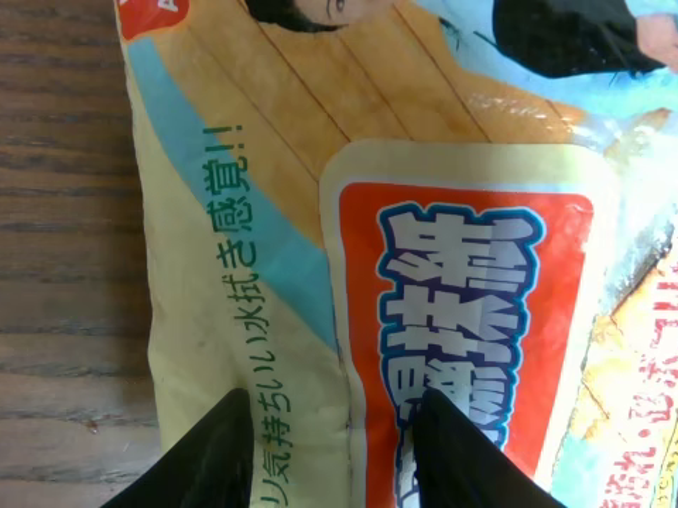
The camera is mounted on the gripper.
Input: From the camera, how far is the spot at 552,124 in inches?
Output: 2.9 inches.
Input: What's the distance to the spot at 475,472 from the camera position in inches?
Output: 2.4 inches.
Input: In this picture, how far from the camera is the spot at 473,333 in inches?
Output: 3.1 inches.
Input: What's the distance from my viewpoint to the spot at 622,357 in inches?
Output: 3.3 inches.
